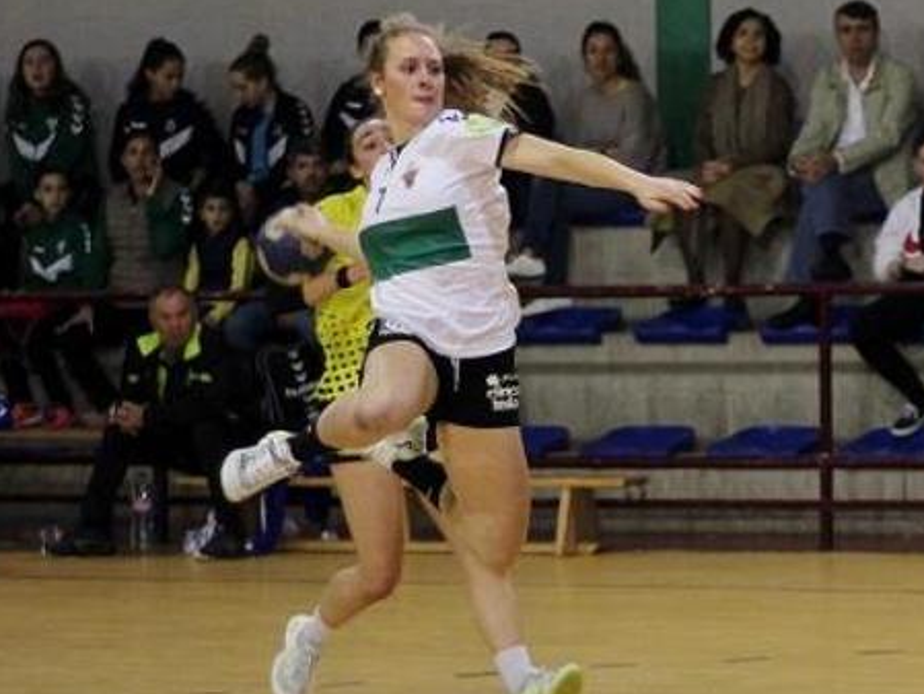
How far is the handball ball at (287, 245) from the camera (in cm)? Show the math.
Edges: (263, 224), (320, 272)
True size ≈ 29.6 cm
Apparent size = √((320 − 263)² + (272 − 224)²) = 75 px
Focal length ≈ 3070 px
Depth = focal length × true size / apparent size = 3070 × 29.6 / 75 = 1211.6 cm
